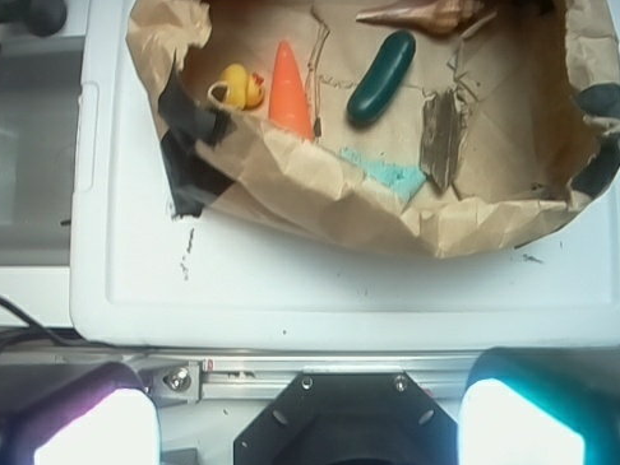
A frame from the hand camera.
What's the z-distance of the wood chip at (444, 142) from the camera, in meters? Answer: Close to 0.303 m.
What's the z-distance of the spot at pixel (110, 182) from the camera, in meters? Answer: Close to 0.300 m.
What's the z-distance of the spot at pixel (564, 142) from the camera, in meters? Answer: Close to 0.289 m.
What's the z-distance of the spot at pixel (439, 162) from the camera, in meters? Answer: Close to 0.302 m.
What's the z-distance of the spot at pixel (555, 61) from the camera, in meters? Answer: Close to 0.297 m.
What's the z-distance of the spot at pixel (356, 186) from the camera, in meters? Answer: Close to 0.194 m.
